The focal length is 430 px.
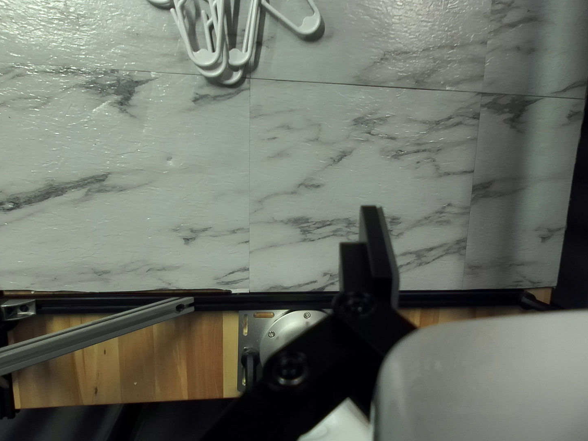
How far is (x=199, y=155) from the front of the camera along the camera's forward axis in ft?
1.83

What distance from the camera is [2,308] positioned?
539 mm

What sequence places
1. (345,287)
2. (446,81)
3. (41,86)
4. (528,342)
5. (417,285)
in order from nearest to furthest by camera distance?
(528,342)
(345,287)
(41,86)
(446,81)
(417,285)

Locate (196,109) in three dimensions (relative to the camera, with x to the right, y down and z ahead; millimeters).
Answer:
(-120, -138, 548)

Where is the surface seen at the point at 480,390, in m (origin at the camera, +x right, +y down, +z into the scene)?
(0.028, 0.026, 0.064)

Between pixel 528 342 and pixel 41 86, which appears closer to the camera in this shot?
pixel 528 342

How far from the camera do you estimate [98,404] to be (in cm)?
61.3

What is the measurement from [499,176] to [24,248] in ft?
2.09

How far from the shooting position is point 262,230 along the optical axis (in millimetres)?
585

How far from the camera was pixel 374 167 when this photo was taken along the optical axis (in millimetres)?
584

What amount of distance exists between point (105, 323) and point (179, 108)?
0.27m

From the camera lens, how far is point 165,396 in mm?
617

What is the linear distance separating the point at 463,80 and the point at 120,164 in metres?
0.46

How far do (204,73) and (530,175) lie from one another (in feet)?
1.54

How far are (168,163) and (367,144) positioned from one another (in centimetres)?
25.8

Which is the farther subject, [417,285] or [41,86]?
[417,285]

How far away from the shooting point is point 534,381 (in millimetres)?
63

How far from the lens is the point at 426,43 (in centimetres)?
56.0

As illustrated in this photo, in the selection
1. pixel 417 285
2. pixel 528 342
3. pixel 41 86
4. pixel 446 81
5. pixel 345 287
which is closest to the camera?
pixel 528 342

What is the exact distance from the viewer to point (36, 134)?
0.54m

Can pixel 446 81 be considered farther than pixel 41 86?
Yes

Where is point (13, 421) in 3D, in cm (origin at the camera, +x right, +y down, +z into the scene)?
(-37.8, 27.2, 60.9)

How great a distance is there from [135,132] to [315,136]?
0.22 m
